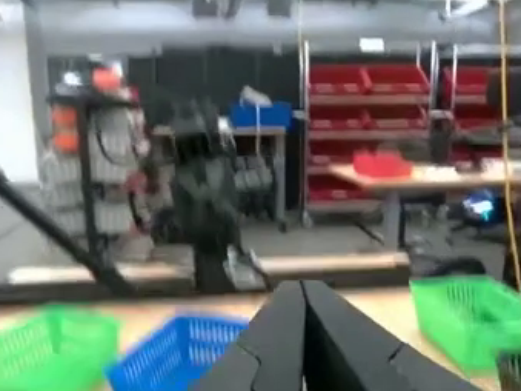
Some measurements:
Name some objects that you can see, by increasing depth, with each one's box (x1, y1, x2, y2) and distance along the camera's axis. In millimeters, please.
1. red storage bin: [352, 152, 413, 179], 2694 mm
2. red storage bin: [309, 65, 372, 95], 4564 mm
3. red storage bin: [364, 65, 430, 95], 4587 mm
4. blue storage bin: [229, 102, 292, 129], 4590 mm
5. red storage bin: [366, 105, 429, 131], 4628 mm
6. red storage bin: [309, 106, 373, 131], 4652 mm
7. red storage bin: [309, 140, 378, 168], 4701 mm
8. metal shelving rack: [298, 40, 438, 226], 4709 mm

